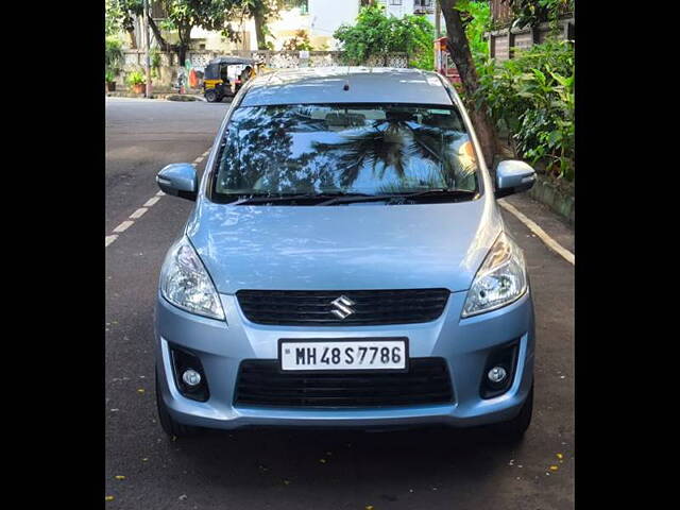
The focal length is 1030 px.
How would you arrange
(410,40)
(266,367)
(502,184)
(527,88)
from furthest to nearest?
(410,40), (527,88), (502,184), (266,367)

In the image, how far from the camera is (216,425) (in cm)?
421

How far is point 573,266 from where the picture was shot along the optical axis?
352 inches

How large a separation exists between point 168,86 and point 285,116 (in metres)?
53.0

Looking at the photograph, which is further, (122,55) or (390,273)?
(122,55)

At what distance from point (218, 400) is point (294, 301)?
515 mm

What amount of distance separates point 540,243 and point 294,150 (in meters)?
5.15

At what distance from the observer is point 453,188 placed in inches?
202

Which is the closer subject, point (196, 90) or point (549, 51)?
point (549, 51)

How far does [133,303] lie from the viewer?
767 centimetres

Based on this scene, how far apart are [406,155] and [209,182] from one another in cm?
102

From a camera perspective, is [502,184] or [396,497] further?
[502,184]

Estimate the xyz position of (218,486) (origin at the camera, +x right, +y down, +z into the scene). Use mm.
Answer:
(-505, 960, 4289)

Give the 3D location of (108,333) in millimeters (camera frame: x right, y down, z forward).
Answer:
(-1524, 515, 6809)

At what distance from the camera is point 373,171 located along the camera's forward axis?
5242 mm

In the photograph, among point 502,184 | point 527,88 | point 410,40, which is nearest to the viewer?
point 502,184

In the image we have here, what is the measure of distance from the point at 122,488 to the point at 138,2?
55202mm

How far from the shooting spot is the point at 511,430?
15.3ft

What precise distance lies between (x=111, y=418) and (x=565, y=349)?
2.80 m

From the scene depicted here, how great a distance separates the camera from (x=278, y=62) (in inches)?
2165

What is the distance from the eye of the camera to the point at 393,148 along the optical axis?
17.8 ft

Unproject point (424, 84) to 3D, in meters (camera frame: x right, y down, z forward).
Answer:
(0.49, -0.99, 6.01)

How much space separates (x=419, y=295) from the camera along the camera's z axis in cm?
417
